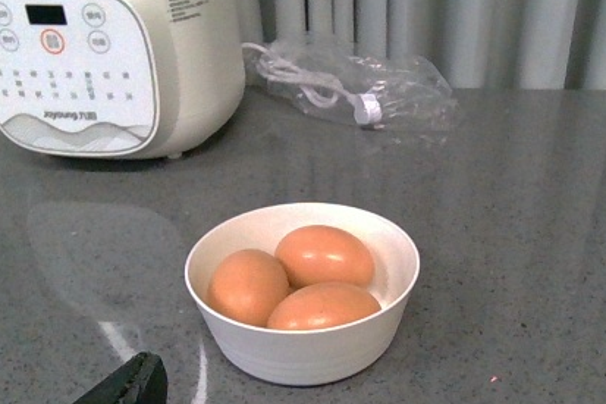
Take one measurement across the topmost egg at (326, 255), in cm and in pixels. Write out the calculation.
True size ≈ 5.4 cm
Edge pixels: (275, 254), (371, 256)
Size in the image = √((371 - 275)² + (256 - 254)²) = 96 px
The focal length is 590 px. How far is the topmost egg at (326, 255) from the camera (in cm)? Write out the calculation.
Depth = focal length · true size / size in the image = 590 · 5.4 / 96 = 33.2 cm
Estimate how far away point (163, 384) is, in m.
0.10
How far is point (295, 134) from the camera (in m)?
0.59
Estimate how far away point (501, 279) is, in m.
0.36
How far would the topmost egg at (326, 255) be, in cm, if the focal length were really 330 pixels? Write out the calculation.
Depth = focal length · true size / size in the image = 330 · 5.4 / 96 = 18.6 cm
